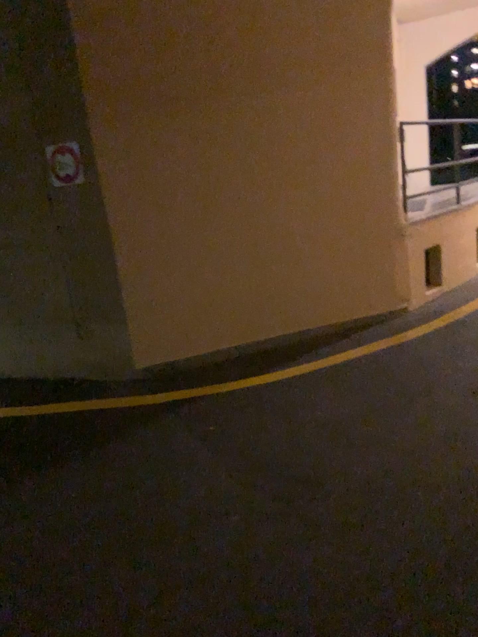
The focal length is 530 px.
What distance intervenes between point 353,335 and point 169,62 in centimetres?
268

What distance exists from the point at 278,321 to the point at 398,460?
88.5 inches

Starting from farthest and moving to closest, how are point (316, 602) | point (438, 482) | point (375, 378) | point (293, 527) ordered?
point (375, 378) → point (438, 482) → point (293, 527) → point (316, 602)

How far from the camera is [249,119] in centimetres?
430

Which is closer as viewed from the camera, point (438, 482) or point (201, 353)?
point (438, 482)

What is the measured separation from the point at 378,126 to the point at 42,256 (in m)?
3.21

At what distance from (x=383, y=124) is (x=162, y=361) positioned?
9.81 ft

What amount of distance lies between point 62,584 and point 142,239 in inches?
102

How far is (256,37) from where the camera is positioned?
4199 mm

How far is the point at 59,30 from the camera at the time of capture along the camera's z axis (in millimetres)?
3578

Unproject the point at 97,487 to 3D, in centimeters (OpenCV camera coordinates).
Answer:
(-75, 94, 280)

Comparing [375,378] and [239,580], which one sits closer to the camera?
[239,580]

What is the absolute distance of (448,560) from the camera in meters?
1.96

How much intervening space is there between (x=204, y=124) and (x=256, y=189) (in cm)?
68

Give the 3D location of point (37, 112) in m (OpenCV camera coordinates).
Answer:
(-1.46, -1.45, 3.83)

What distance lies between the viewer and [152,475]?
9.33ft

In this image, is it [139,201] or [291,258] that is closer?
[139,201]

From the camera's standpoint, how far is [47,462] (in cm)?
314

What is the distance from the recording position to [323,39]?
444cm

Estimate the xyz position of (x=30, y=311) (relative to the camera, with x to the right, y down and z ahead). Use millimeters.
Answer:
(-1738, -4, 4398)

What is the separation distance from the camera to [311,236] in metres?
4.75

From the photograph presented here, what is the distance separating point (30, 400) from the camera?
4.12m

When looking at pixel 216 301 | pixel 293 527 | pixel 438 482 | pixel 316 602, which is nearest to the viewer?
pixel 316 602
